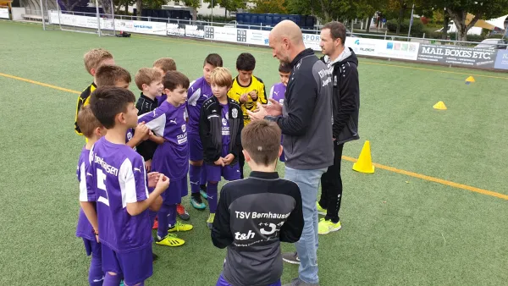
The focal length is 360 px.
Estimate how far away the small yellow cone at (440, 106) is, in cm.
911.7
